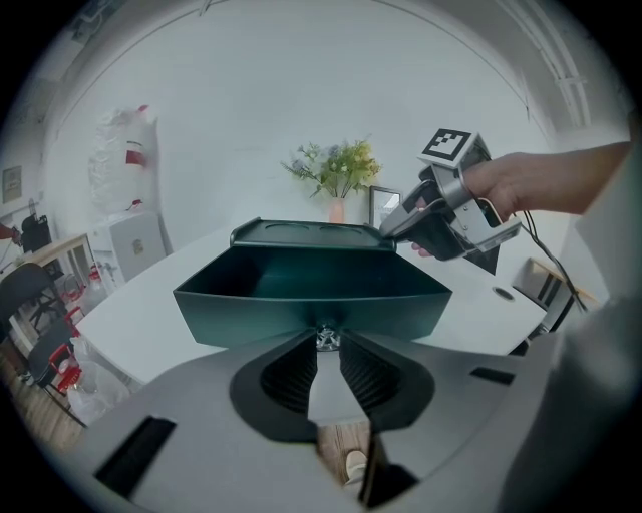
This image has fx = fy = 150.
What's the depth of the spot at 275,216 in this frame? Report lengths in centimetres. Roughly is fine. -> 60 centimetres
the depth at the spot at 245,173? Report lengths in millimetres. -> 516 millimetres
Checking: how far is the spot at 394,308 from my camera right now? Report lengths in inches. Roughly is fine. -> 5 inches
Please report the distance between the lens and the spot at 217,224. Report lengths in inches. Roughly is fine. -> 23 inches
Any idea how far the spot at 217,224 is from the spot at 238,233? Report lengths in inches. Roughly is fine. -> 21 inches
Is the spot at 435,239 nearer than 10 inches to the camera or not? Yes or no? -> Yes
